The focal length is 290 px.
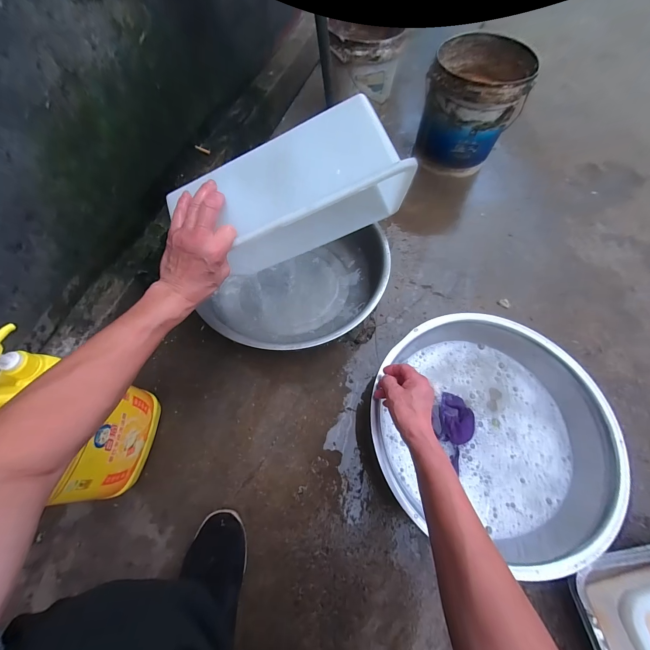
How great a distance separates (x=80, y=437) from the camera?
0.266 metres

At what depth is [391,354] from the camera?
0.550m

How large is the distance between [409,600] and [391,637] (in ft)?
0.189

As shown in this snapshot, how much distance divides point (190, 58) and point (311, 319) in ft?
2.081

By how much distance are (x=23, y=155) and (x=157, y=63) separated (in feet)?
1.096

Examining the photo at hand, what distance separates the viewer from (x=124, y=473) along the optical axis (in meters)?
0.483

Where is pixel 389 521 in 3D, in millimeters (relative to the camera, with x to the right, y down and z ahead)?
(115, 352, 514)

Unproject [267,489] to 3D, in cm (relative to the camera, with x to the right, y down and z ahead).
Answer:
(-10.6, 30.6, 52.9)

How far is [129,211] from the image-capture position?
619 mm

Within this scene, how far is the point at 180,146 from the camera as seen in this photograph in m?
0.695

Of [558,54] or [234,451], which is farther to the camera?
[558,54]

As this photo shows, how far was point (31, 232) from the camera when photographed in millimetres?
464

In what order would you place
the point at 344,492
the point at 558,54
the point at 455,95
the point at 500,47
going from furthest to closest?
the point at 558,54
the point at 500,47
the point at 455,95
the point at 344,492

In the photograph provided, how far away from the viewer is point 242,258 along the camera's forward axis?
0.620 m

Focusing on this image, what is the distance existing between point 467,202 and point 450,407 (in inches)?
24.64

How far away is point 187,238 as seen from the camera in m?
0.345

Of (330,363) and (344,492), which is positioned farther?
(330,363)

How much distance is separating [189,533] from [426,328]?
568 mm

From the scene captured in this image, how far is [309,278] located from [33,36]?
563mm

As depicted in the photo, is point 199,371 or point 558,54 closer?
point 199,371

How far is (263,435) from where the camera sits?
1.877 feet

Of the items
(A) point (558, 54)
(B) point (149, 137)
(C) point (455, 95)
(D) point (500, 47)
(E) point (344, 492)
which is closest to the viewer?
(E) point (344, 492)

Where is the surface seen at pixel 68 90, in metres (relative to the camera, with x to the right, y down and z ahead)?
(-0.403, -0.368, 0.453)
